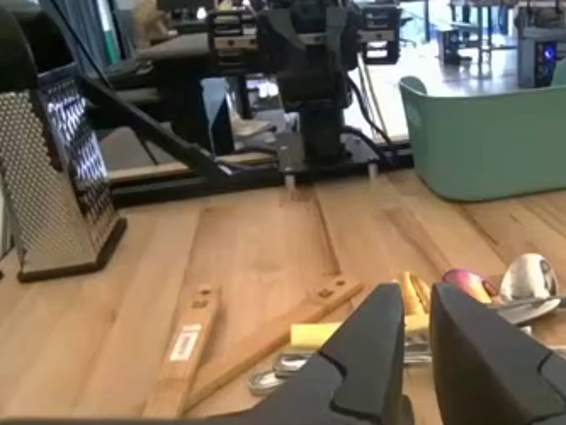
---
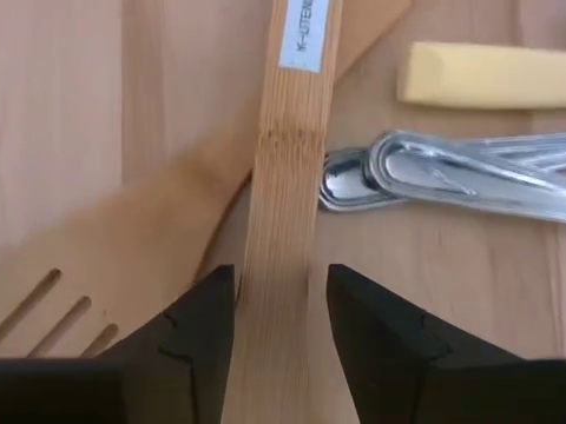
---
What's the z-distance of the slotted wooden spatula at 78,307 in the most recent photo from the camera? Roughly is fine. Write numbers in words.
Eleven centimetres.
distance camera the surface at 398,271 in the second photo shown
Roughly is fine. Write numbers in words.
Thirteen centimetres.
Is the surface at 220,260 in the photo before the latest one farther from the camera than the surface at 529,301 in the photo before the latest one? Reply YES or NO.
YES.
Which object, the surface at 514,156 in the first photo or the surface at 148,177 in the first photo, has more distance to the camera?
The surface at 148,177 in the first photo.
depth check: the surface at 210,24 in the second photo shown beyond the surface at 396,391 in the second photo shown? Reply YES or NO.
YES.
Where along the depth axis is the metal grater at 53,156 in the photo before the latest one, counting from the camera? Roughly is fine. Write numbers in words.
Fifty-two centimetres.
